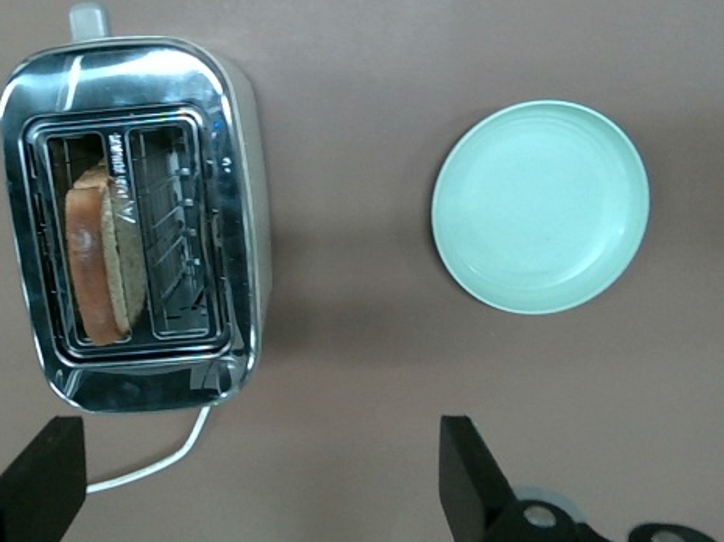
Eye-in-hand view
1. Where does the toaster at (x=133, y=151) sit relative to the end effector, in its frame, along all three axes (centimetres)?
left by 9.7 centimetres, up by 7.4 centimetres and forward by 22.4 centimetres
